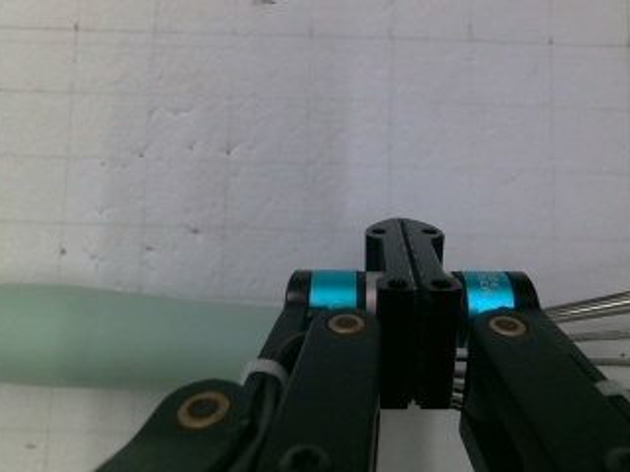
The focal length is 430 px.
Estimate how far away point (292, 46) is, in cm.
12.8
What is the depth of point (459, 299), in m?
0.07
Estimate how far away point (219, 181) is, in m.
0.12
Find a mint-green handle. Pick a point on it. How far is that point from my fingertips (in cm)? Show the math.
Where the fingertips would meet: at (394, 264), depth ≈ 11.4 cm
Mint-green handle: at (40, 335), depth ≈ 11.2 cm
Ahead = object depth − fingertip depth = 11.2 − 11.4 = -0.2 cm
Right of the fingertips ≈ -9.4 cm
Down from the fingertips ≈ 1.9 cm
Total distance = √(ahead² + right² + down²) = √((-0.2)² + (-9.4)² + 1.9²) = 9.6 cm
